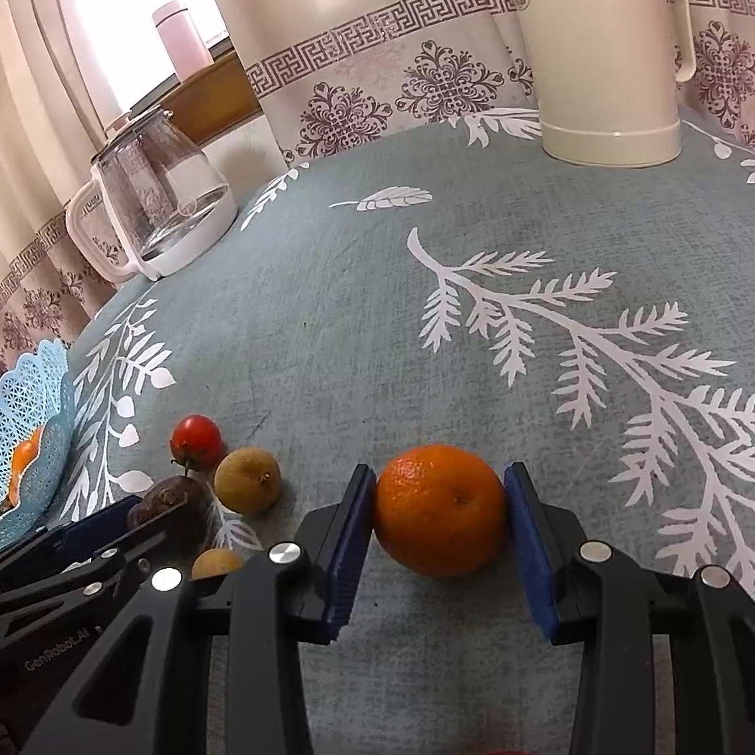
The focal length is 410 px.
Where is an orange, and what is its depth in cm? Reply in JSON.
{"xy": [442, 500], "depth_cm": 10.1}
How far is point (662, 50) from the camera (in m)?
0.197
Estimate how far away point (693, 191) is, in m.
0.216
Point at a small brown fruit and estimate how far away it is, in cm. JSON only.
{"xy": [249, 476], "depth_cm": 14.1}
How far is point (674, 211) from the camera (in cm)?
20.6
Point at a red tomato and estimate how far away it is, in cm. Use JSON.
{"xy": [197, 446], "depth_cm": 16.7}
